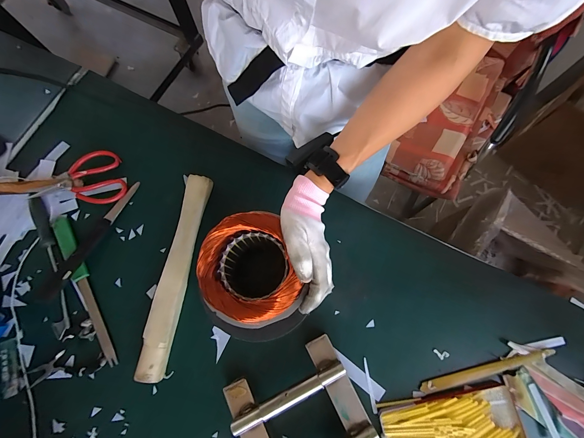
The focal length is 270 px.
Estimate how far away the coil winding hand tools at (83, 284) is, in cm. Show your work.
Edges: (58, 218), (113, 365)
Actual size ≈ 26.3 cm
Size in the image = √((113 − 58)² + (365 − 218)²) = 157 px
Depth = focal length × actual size ÷ size in the image = 270 × 26.3 ÷ 157 = 45.2 cm
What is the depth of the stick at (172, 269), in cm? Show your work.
Edges: (200, 175), (146, 383)
Actual size ≈ 35.9 cm
Size in the image = √((200 − 146)² + (383 − 175)²) = 215 px
Depth = focal length × actual size ÷ size in the image = 270 × 35.9 ÷ 215 = 45.1 cm
